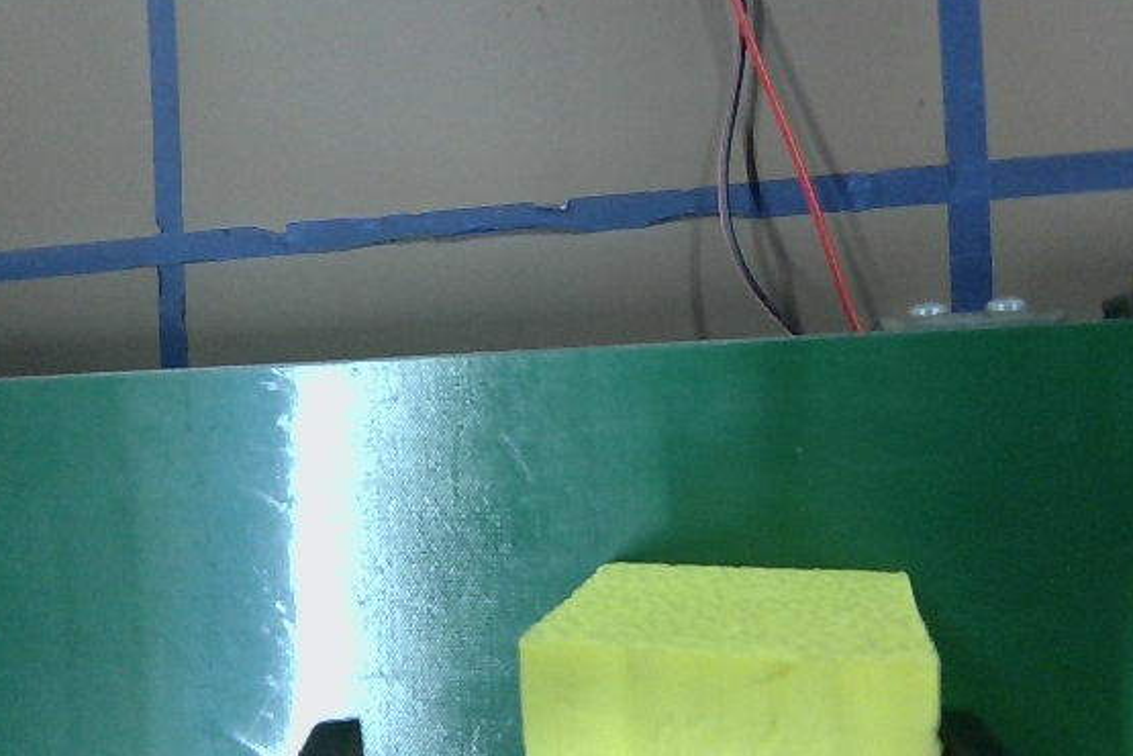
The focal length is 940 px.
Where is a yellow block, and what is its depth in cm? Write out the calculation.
Pixel: (729, 722)
Endpoints: (525, 725), (938, 725)
Apparent size = 938 − 525 = 413 px
Real size ≈ 6.0 cm
Depth = focal length × real size / apparent size = 940 × 6.0 / 413 = 13.7 cm
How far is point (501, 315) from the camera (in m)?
0.273
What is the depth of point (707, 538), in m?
0.192
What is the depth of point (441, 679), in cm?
20.7
